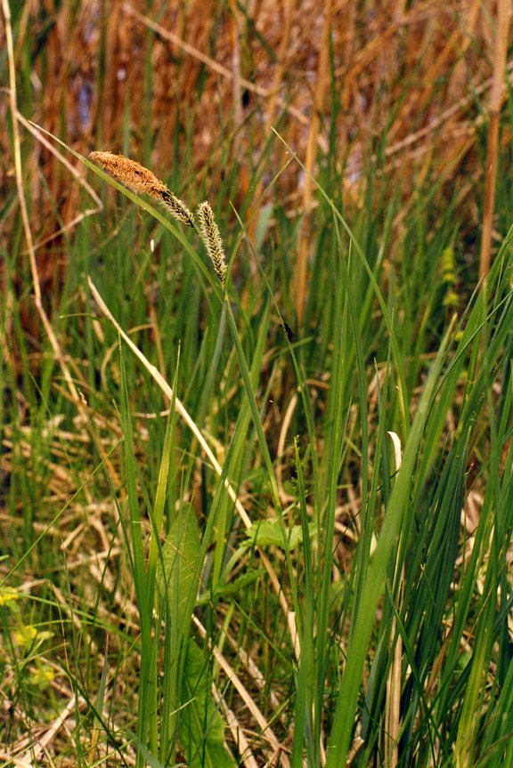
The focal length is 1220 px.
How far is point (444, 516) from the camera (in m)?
0.771
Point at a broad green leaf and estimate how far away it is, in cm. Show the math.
Position in the image: (180, 561)
Opposite edges: (174, 616), (186, 504)
Span in pixels = sqrt((186 - 174)^2 + (616 - 504)^2) = 113 px
Actual span ≈ 8.0 cm
Depth = focal length * actual span / span in pixels = 1220 * 8.0 / 113 = 86.4 cm
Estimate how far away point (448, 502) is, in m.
0.770
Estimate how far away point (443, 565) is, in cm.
78.4
